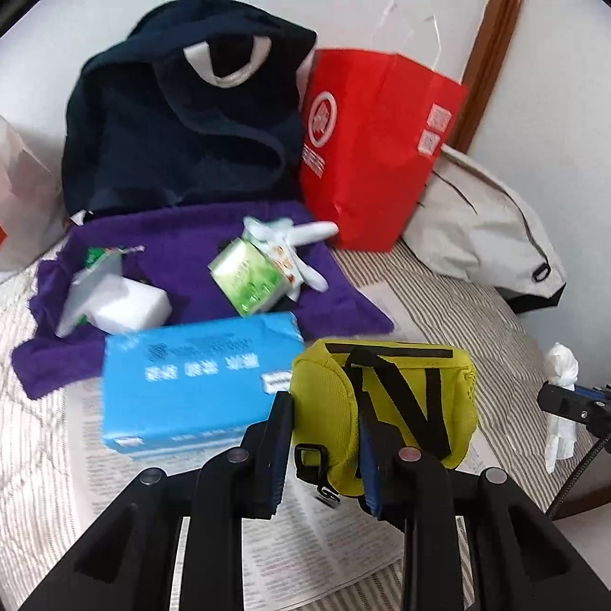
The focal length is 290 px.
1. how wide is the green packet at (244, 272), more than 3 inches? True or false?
false
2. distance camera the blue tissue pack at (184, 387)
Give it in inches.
roughly 7 inches
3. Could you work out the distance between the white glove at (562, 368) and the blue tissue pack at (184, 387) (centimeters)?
roughly 25 centimeters
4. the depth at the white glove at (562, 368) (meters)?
roughly 0.14 meters
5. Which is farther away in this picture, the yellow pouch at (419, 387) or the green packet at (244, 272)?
the green packet
